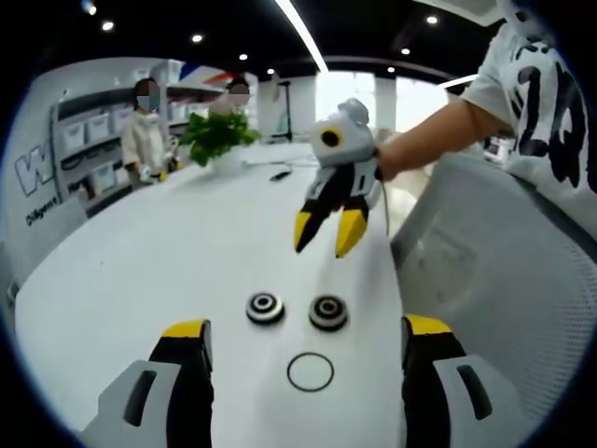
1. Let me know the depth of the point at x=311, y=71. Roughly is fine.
Approximately 153in
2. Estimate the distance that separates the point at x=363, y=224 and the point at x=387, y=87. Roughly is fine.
Approximately 214in
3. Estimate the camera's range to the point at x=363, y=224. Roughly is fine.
Approximately 8in
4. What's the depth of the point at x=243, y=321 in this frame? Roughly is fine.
Approximately 8in
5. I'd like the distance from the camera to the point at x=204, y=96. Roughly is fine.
Approximately 100in
